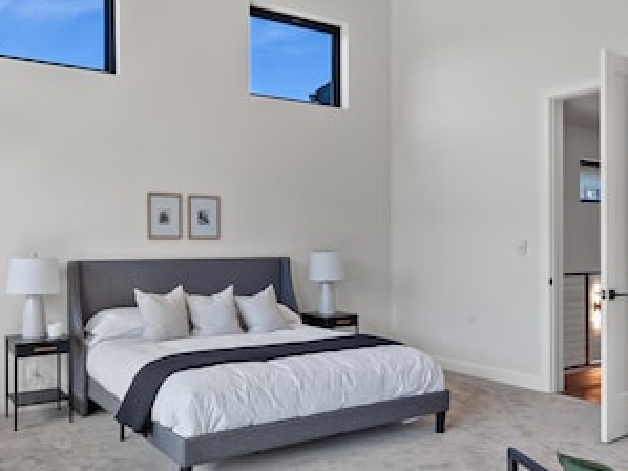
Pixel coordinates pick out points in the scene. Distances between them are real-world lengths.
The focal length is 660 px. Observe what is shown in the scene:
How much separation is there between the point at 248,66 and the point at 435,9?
1.97 meters

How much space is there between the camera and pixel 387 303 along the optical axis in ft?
22.1

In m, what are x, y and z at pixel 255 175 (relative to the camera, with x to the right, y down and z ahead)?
(-0.54, -0.53, 5.80)

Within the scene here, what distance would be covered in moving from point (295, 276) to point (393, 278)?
3.98ft

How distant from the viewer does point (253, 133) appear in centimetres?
578

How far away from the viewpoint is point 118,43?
499cm

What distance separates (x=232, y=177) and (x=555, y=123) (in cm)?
271

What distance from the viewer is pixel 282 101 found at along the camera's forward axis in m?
5.99

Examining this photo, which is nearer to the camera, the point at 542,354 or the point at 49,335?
the point at 49,335

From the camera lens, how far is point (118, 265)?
16.1 ft

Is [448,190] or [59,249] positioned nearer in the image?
[59,249]

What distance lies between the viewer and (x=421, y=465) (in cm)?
370

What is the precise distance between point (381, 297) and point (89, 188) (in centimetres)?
315

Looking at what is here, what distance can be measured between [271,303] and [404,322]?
1.98m

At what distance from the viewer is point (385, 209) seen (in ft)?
22.2

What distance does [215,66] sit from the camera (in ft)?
18.1

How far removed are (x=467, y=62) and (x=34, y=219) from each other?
403 centimetres

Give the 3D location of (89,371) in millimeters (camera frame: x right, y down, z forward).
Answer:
(-1532, 918, 4353)

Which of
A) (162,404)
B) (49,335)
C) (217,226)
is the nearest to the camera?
(162,404)

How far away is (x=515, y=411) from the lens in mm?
4924

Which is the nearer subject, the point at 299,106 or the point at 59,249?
the point at 59,249

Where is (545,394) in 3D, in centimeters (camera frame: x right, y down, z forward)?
(183, 127, 547)

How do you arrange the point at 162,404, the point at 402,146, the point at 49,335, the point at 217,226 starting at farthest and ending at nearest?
1. the point at 402,146
2. the point at 217,226
3. the point at 49,335
4. the point at 162,404
